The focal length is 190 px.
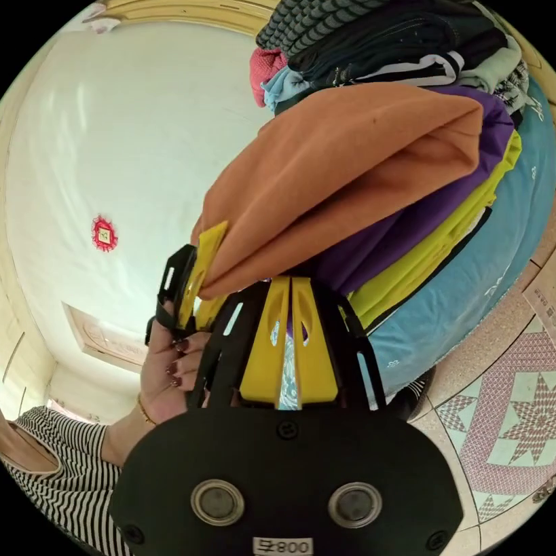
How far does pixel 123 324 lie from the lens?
6.594 feet

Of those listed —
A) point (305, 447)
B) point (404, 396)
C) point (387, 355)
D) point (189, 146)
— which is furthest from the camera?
point (189, 146)

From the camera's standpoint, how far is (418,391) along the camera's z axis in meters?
0.761

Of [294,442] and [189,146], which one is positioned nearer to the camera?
[294,442]

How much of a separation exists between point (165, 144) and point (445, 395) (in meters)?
2.365

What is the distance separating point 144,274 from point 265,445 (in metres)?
2.037

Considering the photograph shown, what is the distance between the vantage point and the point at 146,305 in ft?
6.033

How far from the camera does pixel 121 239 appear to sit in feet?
4.457

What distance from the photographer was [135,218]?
1.281m

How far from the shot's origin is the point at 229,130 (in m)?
1.037

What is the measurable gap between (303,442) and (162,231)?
1724mm

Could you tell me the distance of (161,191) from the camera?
1.209 m

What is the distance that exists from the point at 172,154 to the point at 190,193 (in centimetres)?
32.3

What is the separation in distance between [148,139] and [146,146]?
51mm

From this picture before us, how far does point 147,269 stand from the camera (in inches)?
62.16

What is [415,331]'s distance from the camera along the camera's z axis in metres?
0.384

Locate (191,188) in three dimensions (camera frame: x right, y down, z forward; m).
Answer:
(-0.647, -0.659, 1.243)

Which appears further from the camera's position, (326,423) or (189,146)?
(189,146)

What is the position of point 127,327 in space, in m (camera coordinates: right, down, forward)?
(-2.039, 0.642, 2.051)

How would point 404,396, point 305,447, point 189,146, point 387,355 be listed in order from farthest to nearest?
point 189,146
point 404,396
point 387,355
point 305,447

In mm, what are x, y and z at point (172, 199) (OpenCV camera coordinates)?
(-806, -598, 1263)

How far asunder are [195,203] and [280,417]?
1.539 meters
